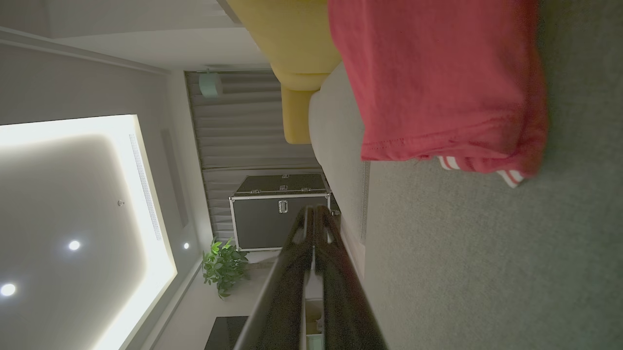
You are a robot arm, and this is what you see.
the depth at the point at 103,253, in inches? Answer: 95.5
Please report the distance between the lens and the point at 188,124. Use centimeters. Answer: 344.3
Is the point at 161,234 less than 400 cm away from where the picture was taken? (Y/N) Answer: Y
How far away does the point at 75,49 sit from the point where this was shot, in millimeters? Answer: 1751
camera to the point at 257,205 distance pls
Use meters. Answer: 2.750
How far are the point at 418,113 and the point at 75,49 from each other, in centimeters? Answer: 270.8
